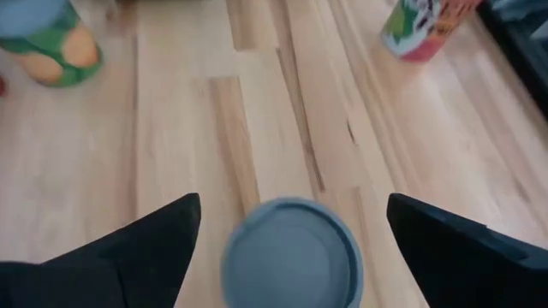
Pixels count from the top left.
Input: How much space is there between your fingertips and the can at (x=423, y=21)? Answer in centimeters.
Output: 23.8 centimeters
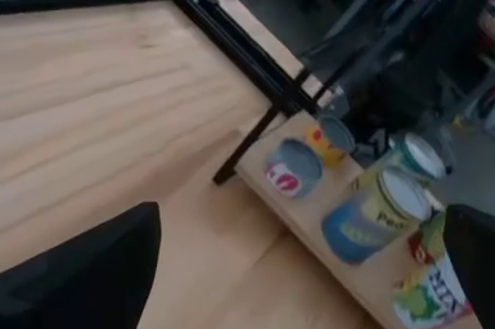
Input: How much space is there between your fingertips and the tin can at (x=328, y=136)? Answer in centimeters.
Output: 44.1 centimeters
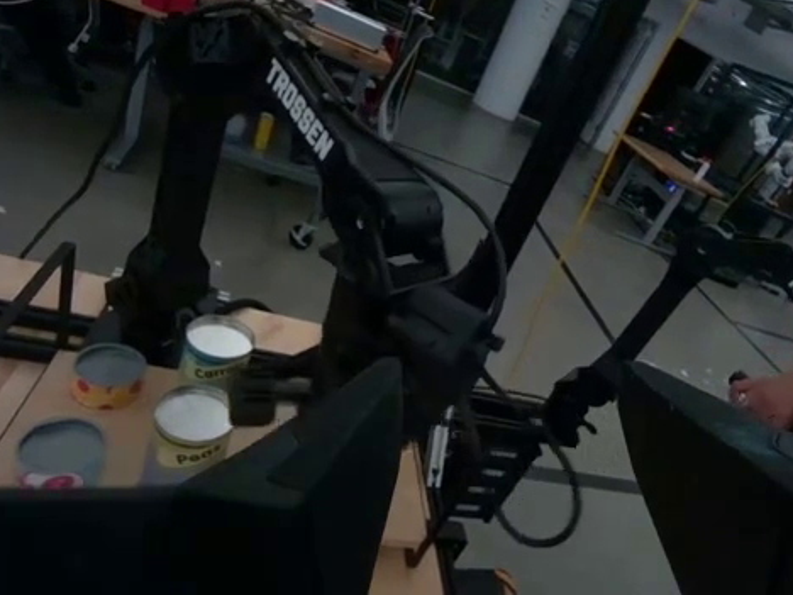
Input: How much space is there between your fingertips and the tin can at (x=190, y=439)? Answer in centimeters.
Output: 43.1 centimeters
